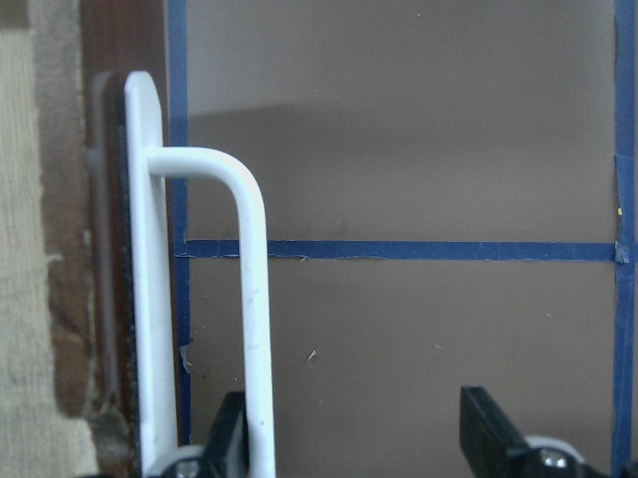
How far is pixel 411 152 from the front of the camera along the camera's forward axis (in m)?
0.245

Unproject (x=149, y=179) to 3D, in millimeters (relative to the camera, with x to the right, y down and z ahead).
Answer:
(-48, -17, 129)

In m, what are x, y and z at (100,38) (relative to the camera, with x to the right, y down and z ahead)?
(-0.057, -0.053, 0.120)

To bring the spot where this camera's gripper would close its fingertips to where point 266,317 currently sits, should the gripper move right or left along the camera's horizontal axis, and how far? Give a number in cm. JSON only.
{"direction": "left", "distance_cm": 2.8}

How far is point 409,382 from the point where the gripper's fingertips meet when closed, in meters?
0.097

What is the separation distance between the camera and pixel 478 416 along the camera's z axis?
5.25 inches

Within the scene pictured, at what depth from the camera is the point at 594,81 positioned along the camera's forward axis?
0.776 feet

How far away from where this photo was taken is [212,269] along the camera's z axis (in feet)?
0.841

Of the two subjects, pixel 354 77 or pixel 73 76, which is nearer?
pixel 73 76

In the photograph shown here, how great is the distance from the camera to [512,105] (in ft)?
0.788

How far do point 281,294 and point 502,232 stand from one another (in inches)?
4.80

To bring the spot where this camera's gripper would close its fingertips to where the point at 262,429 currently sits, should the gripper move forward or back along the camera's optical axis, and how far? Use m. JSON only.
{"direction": "back", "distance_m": 0.028}

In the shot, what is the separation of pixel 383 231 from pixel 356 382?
0.274 ft

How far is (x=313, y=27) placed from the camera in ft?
0.814

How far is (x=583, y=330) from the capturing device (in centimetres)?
24.0

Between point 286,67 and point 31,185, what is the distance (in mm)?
165

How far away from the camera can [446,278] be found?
245mm

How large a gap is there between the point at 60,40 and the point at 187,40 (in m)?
0.156

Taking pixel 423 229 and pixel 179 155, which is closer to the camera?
pixel 179 155

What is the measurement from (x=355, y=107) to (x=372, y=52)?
0.030 m

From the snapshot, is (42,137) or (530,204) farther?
(530,204)

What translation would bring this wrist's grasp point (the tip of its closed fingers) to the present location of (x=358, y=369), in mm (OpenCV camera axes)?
(8, 12, 90)

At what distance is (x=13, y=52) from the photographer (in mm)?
115

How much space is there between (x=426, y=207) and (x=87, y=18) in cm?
17.8

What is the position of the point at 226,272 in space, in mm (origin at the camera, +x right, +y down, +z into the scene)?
(-52, 17, 256)
